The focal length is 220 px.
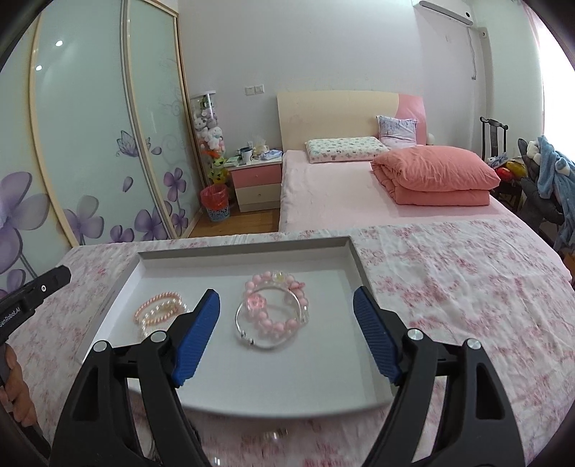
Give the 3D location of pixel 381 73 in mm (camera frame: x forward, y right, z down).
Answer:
(1593, 920, -1547)

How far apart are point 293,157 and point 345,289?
5.645 feet

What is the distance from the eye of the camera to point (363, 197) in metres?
1.105

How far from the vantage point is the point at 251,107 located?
1845mm

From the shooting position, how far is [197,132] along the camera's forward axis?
70.23 inches

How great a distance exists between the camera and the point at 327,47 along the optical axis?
1.494m

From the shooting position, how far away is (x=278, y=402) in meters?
0.146

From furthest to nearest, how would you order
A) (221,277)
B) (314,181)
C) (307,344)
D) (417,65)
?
(417,65), (314,181), (221,277), (307,344)

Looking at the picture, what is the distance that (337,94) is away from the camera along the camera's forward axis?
67.15 inches

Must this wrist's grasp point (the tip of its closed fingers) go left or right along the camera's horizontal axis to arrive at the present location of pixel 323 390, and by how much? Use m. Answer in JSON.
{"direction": "right", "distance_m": 0.030}

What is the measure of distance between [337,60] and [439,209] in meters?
1.651

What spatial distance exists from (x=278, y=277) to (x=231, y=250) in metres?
0.075

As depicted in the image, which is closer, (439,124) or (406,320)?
(406,320)

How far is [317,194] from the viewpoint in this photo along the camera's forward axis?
1191 mm

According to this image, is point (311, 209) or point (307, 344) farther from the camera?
point (311, 209)

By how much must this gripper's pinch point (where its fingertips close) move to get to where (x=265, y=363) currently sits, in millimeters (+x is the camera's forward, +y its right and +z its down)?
(51, -21, 85)

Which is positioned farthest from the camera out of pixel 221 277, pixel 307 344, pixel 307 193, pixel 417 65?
pixel 417 65

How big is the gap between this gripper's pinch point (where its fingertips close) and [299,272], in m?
0.149

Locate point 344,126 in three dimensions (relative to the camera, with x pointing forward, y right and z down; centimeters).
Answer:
(184.7, 53.8, -99.5)

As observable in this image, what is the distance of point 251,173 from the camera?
1.850 meters

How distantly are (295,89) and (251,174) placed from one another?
913mm

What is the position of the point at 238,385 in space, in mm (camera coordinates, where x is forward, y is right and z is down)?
(161, -43, 137)

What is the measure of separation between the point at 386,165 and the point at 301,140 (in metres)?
0.992

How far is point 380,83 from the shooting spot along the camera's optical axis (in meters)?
1.653

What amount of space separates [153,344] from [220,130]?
6.920 feet

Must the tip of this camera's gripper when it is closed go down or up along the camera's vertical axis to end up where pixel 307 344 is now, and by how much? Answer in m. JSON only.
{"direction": "down", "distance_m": 0.070}
